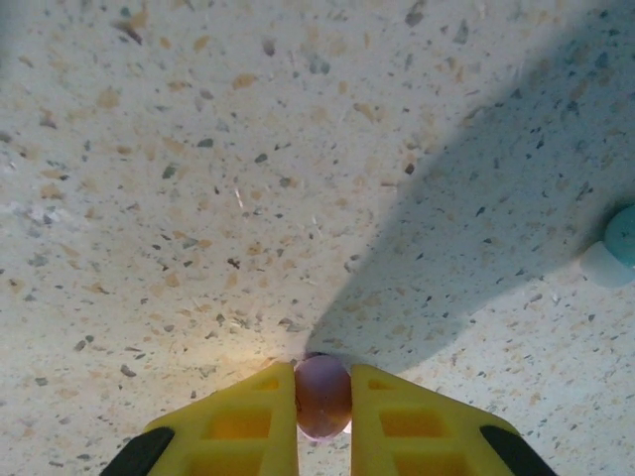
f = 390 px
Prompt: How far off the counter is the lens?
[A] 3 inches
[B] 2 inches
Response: [A] 3 inches

